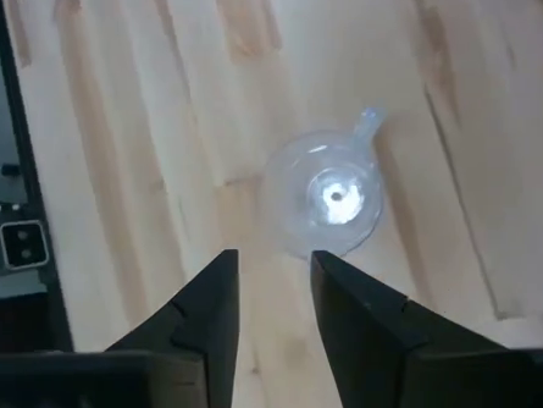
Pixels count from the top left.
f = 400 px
What's the 3D distance point [336, 227] to point [442, 44]?
Options: 14.9cm | 7.2cm | 31.2cm
=> 14.9cm
Point [128, 187] to point [517, 27], how far?
Options: 63.7cm | 125.0cm | 32.4cm | 245.4cm
=> 32.4cm
How far back from the lens is point [517, 27]?
Options: 27.0cm | 11.8cm | 7.8cm | 17.8cm
=> 27.0cm
Is it the case that point [162, 27] is closer to the camera than point [510, 18]?
Options: No | Yes
=> No
From the camera's point of view, how much farther is point [128, 187] than point [442, 44]?
Options: 15.8cm | 7.5cm | 33.1cm
=> 7.5cm
Estimate the distance that separates point [162, 27] and point [452, 227].
Options: 42.2cm | 19.9cm | 29.0cm | 13.7cm
=> 29.0cm
Find the distance between point [336, 227] and the camera.
Options: 15.6cm | 30.5cm | 59.7cm | 8.0cm
=> 30.5cm
Give me the depth of point [452, 227].
Options: 54.6cm | 105.7cm | 204.6cm | 28.2cm
=> 28.2cm
